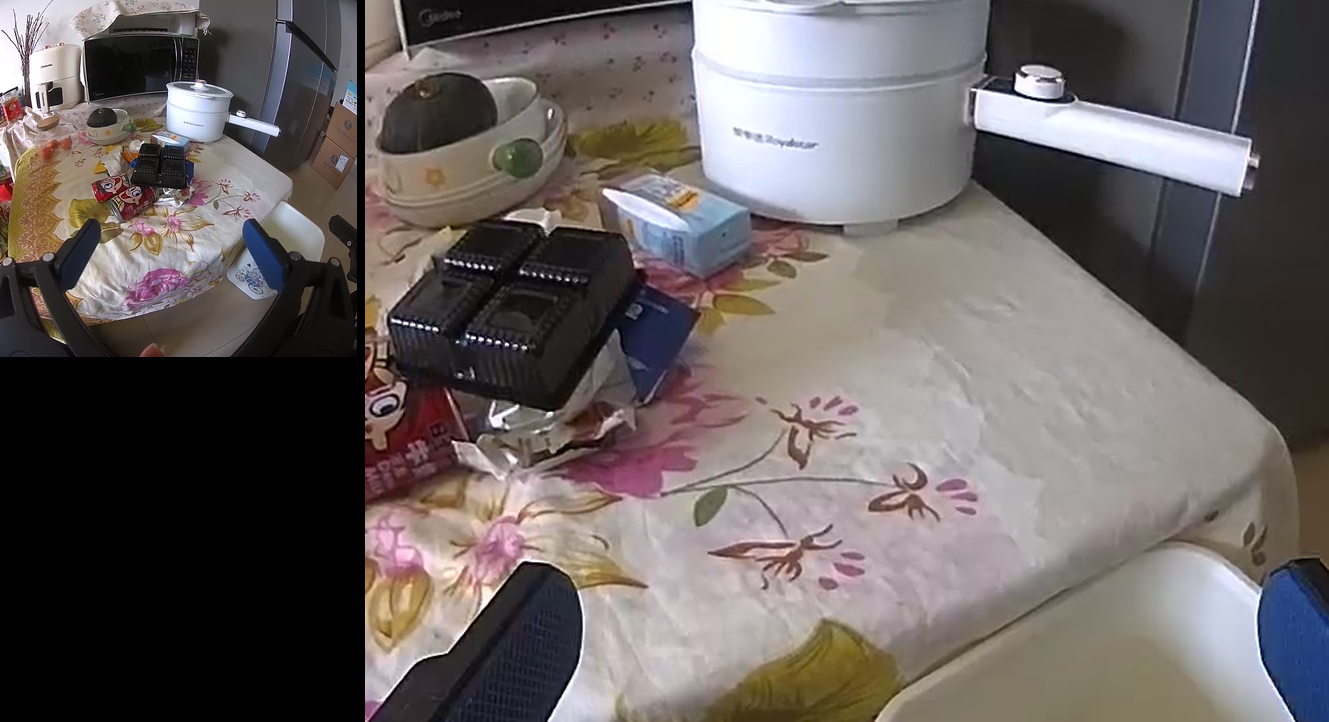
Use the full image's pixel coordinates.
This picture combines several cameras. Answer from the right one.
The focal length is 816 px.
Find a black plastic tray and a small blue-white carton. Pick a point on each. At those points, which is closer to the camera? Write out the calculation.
Black plastic tray: at (514, 313), depth ≈ 35.0 cm
Small blue-white carton: at (678, 223), depth ≈ 51.2 cm
Depths: 35.0 < 51.2
Closer to the camera: black plastic tray
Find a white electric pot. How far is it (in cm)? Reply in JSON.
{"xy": [841, 95], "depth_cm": 50.8}
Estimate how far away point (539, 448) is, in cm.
35.7
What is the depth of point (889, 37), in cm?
49.2
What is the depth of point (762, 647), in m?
0.30
